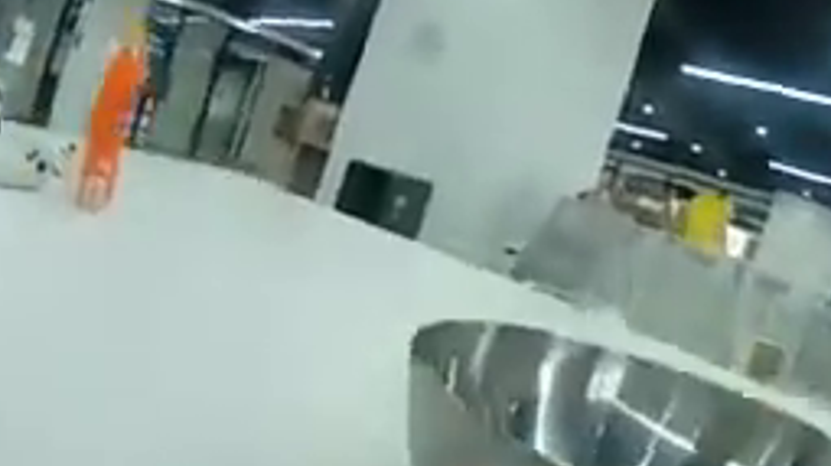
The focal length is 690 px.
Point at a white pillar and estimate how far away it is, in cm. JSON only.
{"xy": [493, 73], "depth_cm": 308.6}
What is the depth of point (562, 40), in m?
3.267
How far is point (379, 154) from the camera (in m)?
3.395
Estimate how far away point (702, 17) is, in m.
4.346
